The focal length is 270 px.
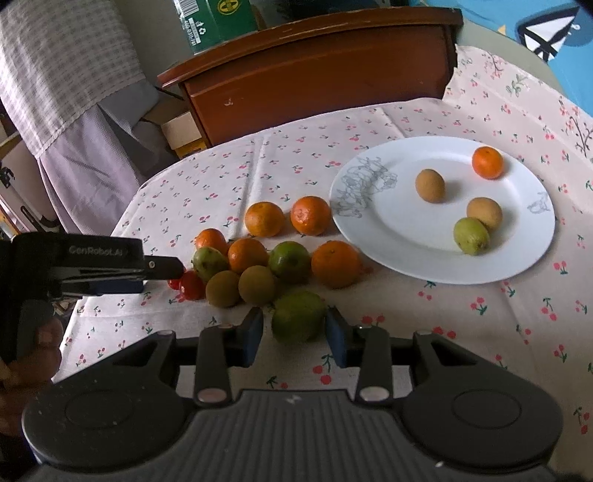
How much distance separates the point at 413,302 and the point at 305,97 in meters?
0.366

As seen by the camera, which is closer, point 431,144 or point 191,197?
point 431,144

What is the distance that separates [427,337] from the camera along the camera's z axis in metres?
0.080

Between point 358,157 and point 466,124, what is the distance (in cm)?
18.9

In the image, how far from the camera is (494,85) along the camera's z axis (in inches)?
9.43

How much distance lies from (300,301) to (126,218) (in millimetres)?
364

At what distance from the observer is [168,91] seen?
28.69 inches

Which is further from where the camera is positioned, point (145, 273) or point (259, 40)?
point (259, 40)

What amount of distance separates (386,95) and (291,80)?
155 millimetres

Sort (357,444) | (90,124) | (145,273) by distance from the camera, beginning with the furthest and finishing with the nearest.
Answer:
(90,124) > (145,273) > (357,444)

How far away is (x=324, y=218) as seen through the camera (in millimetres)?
219

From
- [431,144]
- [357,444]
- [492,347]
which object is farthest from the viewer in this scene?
[431,144]

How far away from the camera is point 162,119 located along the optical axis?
1.922 ft

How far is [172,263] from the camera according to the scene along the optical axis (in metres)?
0.191

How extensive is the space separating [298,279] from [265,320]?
0.037 meters

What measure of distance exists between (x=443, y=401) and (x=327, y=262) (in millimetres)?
133

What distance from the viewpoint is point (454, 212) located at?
199mm

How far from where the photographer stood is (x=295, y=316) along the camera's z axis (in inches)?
5.37

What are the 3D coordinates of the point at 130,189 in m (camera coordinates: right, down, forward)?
(-0.383, -0.142, 0.562)

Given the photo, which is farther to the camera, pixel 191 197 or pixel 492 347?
pixel 191 197

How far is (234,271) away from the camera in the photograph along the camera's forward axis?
0.206 meters

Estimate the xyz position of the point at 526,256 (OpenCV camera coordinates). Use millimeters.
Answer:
(160, 5, 138)

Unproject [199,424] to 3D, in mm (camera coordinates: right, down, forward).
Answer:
(-19, 35, 45)
